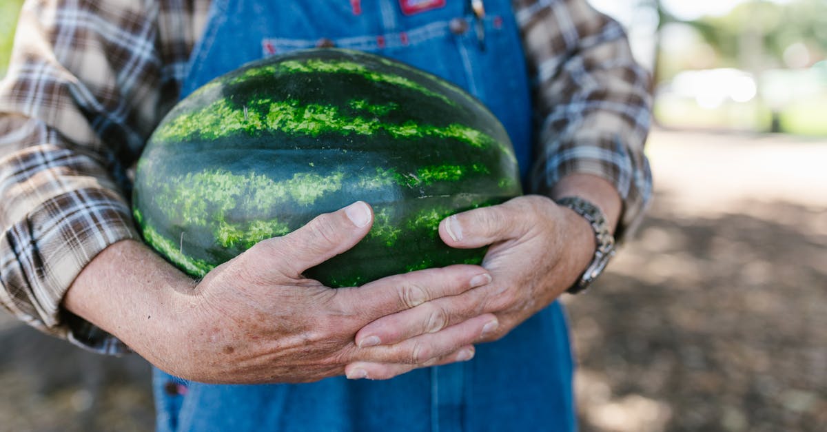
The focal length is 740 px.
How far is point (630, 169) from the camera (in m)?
0.76
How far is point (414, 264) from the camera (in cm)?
57.5
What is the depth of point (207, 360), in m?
0.55
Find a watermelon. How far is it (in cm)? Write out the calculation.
Location: (321, 161)
Edges: (136, 175), (513, 151)
Size in the image = sqrt((513 - 136)^2 + (175 - 151)^2) = 378 px
Physical size: about 29.5 cm
Distance from the camera = focal length * physical size / size in the image = 740 * 29.5 / 378 = 57.8 cm
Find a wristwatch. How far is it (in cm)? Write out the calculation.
Location: (599, 235)
Edges: (587, 201), (594, 280)
Size in the image = sqrt((594 - 587)^2 + (280 - 201)^2) = 79 px
Physical size: about 7.6 cm
Distance from the camera = focal length * physical size / size in the image = 740 * 7.6 / 79 = 71.2 cm
